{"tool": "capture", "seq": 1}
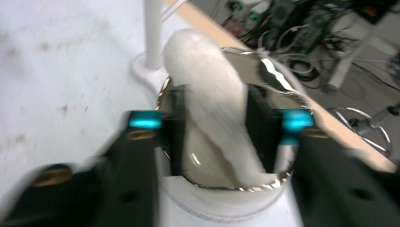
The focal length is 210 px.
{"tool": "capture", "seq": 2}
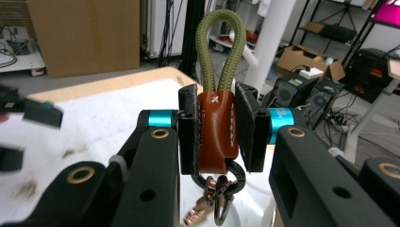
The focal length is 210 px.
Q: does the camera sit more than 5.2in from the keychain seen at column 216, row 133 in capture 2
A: No.
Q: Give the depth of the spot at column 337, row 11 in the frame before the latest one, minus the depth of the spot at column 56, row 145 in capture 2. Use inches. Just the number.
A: 38.6
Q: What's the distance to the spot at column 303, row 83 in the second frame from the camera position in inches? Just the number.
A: 57.4
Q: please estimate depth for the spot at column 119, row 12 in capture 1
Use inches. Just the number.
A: 14.7
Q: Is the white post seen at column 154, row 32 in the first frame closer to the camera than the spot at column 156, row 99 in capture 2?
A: Yes.
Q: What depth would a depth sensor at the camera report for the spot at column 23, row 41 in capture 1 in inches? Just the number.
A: 11.6
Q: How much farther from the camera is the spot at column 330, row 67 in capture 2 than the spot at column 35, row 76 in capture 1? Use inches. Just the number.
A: 74.8
